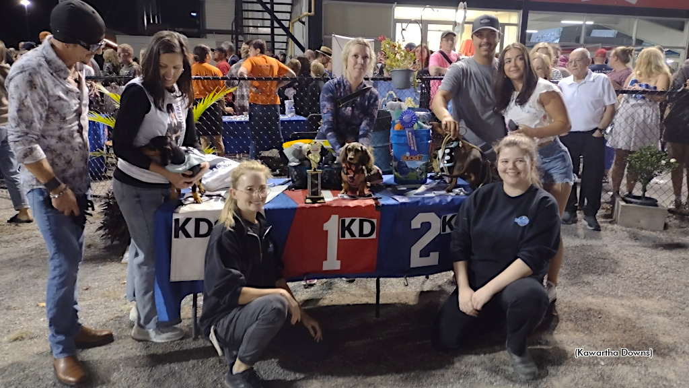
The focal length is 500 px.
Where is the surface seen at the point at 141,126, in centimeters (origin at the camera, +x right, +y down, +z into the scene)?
(-90, -30, 222)

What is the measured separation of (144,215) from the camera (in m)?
2.35

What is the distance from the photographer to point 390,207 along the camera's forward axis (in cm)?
250

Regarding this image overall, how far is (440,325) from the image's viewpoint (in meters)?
2.56

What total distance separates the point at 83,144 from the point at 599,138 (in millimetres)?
4364

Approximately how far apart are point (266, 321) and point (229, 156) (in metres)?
4.88

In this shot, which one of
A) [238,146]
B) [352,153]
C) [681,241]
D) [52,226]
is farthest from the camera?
[238,146]

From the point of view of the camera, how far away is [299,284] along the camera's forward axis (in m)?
3.43

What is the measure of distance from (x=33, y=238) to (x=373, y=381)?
11.6ft

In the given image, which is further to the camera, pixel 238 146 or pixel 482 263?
pixel 238 146

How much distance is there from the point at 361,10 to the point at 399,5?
2.92 ft

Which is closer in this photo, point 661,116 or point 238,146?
point 661,116

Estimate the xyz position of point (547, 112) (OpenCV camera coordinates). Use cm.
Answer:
(111, -45, 274)

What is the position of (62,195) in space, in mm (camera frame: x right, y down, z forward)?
(-1144, 7, 2029)

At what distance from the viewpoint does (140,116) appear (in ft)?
7.15

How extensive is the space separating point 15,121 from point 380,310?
6.89 ft

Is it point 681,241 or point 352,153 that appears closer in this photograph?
point 352,153

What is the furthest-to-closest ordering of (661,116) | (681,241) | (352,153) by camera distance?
(661,116)
(681,241)
(352,153)

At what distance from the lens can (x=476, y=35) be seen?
2777 millimetres

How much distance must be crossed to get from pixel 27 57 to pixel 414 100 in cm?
304

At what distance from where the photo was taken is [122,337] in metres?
2.64

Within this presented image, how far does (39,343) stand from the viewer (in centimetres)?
261

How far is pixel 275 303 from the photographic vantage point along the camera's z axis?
2096 millimetres
